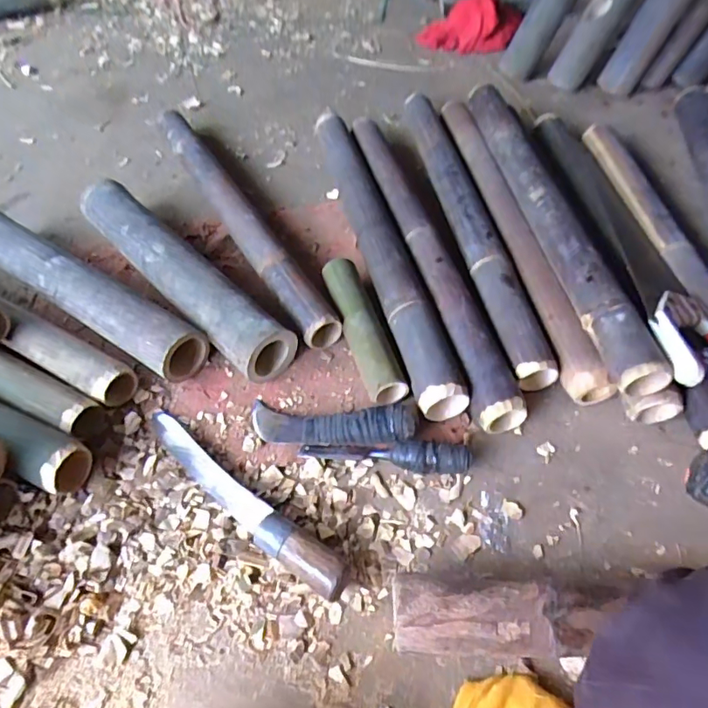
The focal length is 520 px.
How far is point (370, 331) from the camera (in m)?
0.691
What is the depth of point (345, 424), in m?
0.619
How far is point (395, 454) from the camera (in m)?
0.594
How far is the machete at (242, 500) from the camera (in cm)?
59.2
